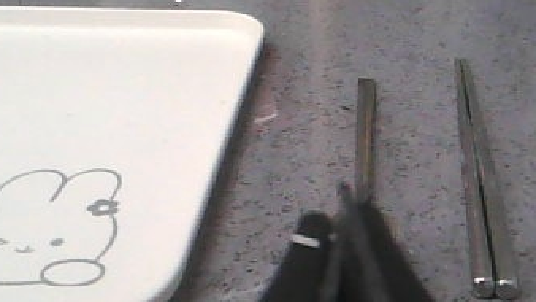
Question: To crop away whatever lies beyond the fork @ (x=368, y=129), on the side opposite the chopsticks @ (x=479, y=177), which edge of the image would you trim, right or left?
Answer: Left

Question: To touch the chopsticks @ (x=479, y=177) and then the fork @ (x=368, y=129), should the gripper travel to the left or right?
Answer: Left

